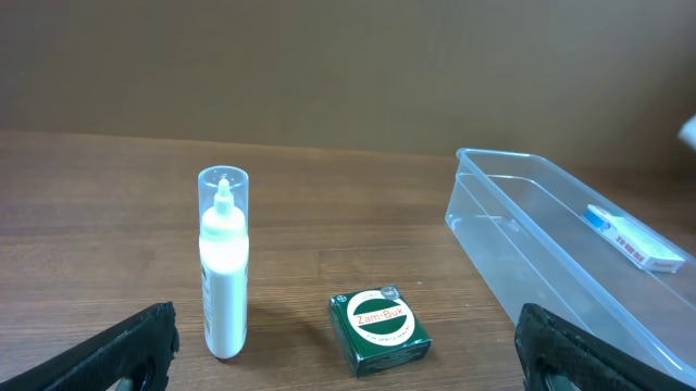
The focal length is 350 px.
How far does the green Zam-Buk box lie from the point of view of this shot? 26.7 centimeters
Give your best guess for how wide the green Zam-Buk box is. 6.4 centimeters
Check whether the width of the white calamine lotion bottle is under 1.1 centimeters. no
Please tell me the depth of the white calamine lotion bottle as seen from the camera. 20.6 centimeters
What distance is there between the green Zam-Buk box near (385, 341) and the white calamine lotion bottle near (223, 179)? 16.8 centimeters
